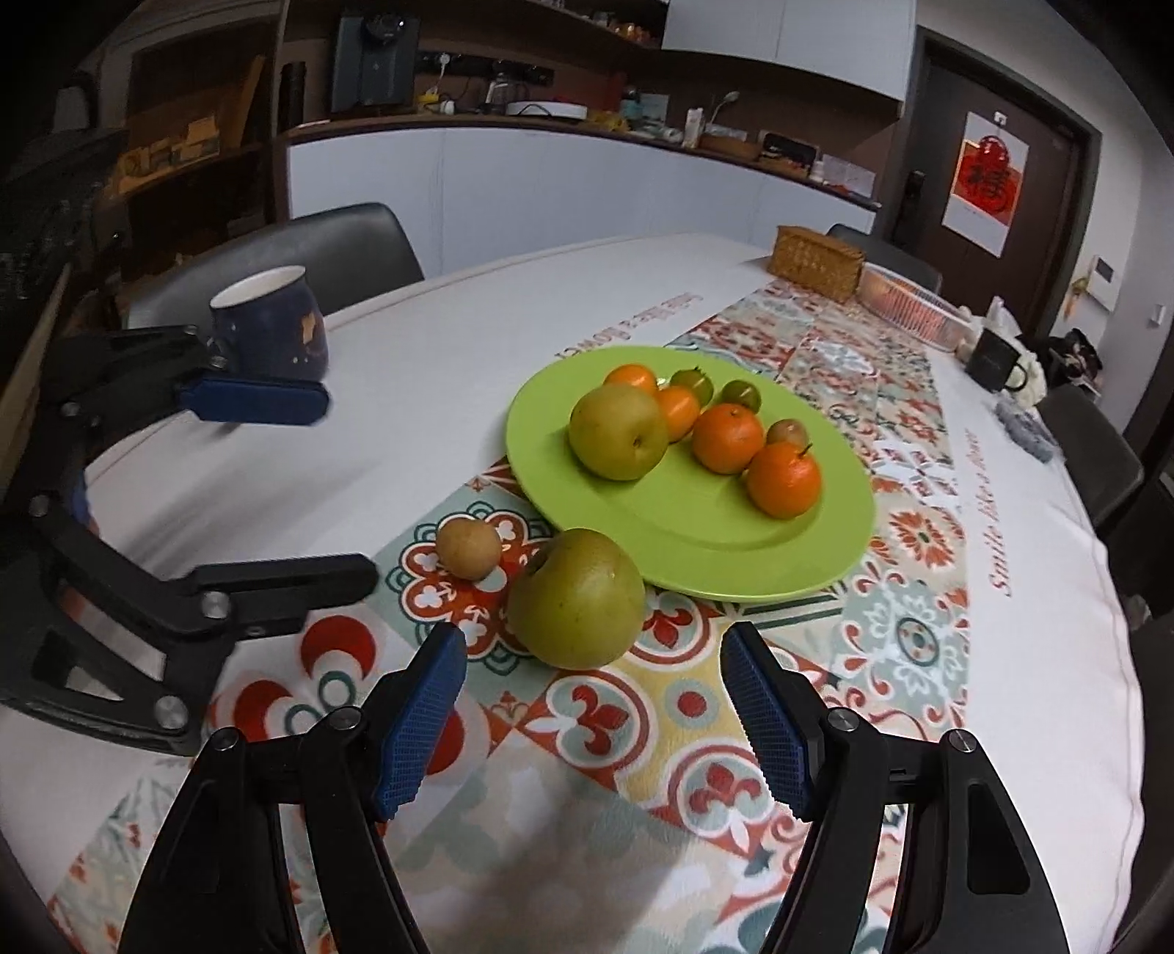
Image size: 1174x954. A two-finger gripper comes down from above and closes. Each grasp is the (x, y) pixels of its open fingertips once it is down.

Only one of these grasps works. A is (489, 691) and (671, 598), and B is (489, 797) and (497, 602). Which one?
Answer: A

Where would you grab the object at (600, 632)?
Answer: [[481, 606], [665, 635]]

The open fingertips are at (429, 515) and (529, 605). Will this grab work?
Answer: No

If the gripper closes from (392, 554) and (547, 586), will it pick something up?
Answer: No

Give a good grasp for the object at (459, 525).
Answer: [[426, 551], [514, 572]]

